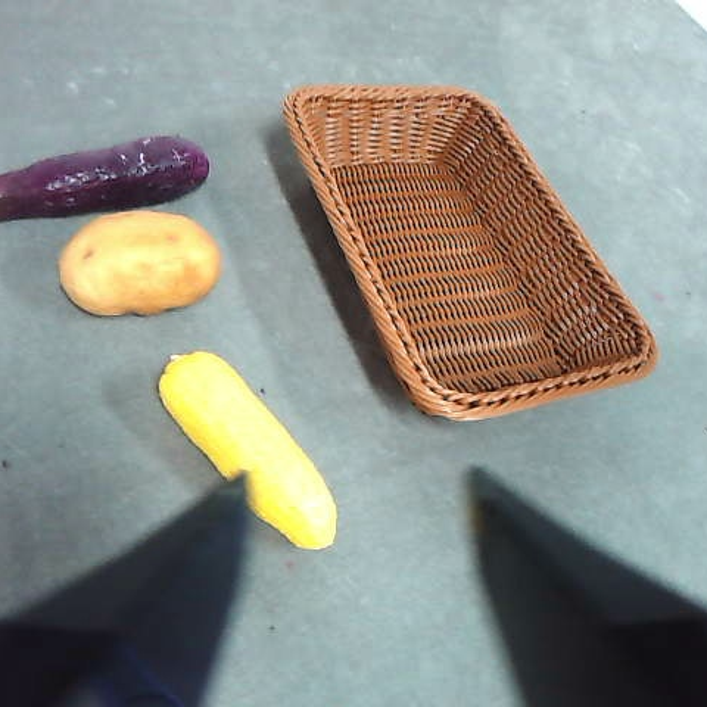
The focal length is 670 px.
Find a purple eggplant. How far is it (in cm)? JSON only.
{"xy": [148, 170], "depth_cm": 45.5}
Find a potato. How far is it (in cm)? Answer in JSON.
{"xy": [131, 261], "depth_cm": 38.7}
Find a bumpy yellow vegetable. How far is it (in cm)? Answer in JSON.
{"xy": [203, 391], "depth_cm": 36.4}
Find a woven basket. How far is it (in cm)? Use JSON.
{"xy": [501, 315], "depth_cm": 51.0}
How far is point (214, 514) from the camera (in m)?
0.11
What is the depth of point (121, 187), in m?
0.45
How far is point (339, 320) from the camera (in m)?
0.47
